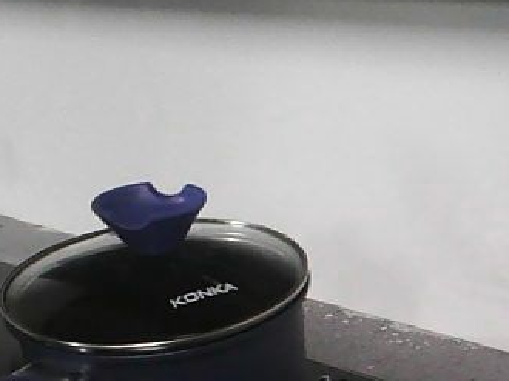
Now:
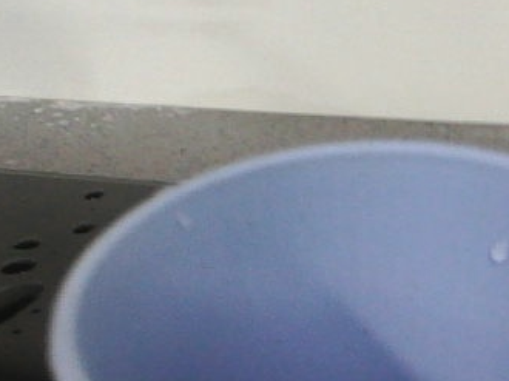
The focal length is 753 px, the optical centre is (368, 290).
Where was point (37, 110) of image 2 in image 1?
[383, 328]
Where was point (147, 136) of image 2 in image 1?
[451, 362]
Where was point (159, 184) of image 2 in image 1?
out of view
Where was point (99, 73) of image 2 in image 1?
[425, 312]
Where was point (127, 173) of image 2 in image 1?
out of view
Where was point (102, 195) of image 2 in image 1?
out of view
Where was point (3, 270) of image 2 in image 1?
out of view
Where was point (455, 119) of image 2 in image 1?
out of view
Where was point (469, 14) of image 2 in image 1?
out of view
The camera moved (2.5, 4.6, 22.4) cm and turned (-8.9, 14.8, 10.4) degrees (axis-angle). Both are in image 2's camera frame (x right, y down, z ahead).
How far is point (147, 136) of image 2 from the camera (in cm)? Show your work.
Match in image 1: (451, 362)
Lens distortion: small
With the camera's turn undone = (451, 362) rotated by (8.9, -14.8, -10.4) degrees = (257, 246)
Shift in x = 257 - 147 = 110 px
Pixels from centre = 257 - 368 = -111 px
Depth = (focal length · move right - pixels from centre · move ahead) / shift = (753 · 2.5 - (-111) · 22.4) / 110 = (1882.5 - (-2486.4)) / 110 = 4368.9 / 110 = 39.7 cm
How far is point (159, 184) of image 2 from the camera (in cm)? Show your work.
Match in image 1: out of view, so can't triangulate
Estimated depth ≈ 34.9 cm
